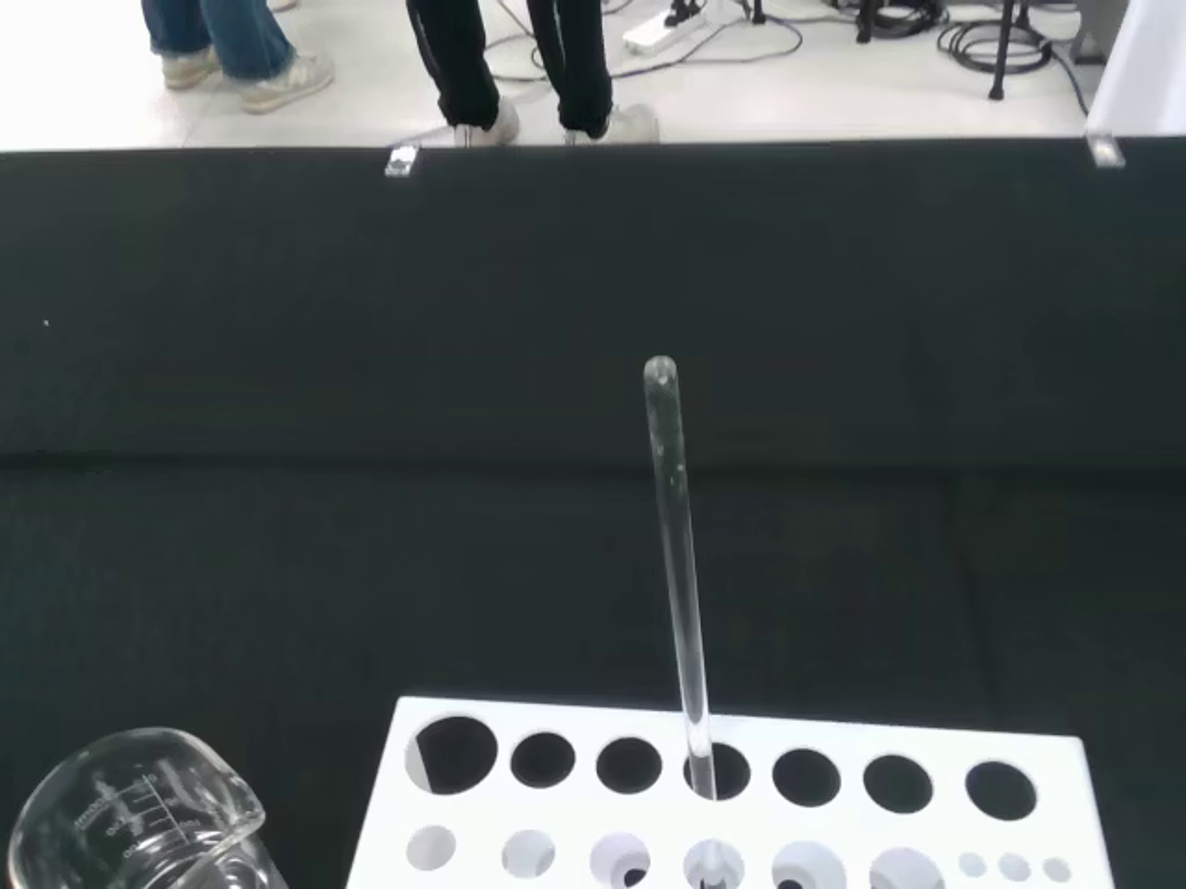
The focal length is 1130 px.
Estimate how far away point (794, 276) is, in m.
0.708
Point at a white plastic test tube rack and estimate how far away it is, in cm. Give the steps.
Location: (508, 834)
Edges: (373, 793), (1092, 793)
Span in the image = 1092 − 373 = 719 px
True span ≈ 22.6 cm
Depth = focal length × true span ÷ span in the image = 1130 × 22.6 ÷ 719 = 35.5 cm
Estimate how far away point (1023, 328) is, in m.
0.659
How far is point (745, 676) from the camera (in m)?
0.496
